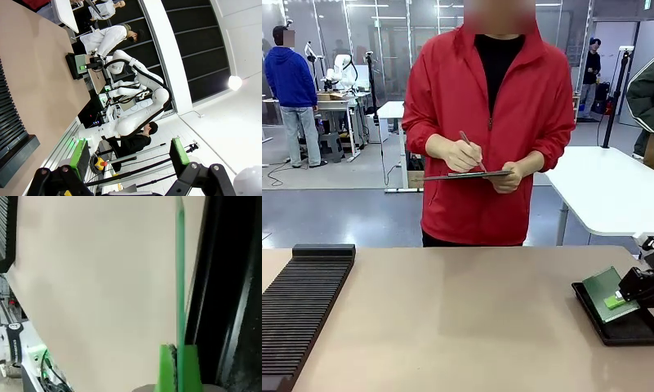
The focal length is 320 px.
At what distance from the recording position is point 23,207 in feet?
2.09

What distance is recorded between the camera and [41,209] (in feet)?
1.73

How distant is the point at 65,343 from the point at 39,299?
132mm

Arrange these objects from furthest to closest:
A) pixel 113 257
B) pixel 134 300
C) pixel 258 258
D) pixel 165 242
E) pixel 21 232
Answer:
pixel 21 232 > pixel 113 257 > pixel 134 300 > pixel 165 242 > pixel 258 258

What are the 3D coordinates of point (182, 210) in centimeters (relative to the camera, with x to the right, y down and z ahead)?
(3.6, -5.9, 22.1)

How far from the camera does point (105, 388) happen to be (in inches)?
15.04

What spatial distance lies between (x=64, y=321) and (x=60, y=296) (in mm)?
38

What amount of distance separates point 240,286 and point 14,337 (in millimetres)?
870

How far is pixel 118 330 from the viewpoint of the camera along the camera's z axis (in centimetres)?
33.6

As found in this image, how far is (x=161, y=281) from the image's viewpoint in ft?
0.86

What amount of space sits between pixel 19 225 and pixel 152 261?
50.2cm

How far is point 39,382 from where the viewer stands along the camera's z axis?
1.12 m

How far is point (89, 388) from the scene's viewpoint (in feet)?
1.40

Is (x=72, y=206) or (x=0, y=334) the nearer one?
(x=72, y=206)

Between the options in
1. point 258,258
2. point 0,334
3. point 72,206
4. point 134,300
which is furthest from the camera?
point 0,334

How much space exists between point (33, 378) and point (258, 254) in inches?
43.99

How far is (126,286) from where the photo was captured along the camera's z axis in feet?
1.03

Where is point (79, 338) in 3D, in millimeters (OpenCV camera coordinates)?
(-72, 62, 437)

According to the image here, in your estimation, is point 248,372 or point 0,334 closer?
point 248,372

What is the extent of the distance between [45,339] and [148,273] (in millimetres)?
370

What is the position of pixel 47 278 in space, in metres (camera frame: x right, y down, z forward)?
(-0.139, -0.024, 0.525)

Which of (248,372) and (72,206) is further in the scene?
(72,206)

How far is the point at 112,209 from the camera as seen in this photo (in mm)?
321
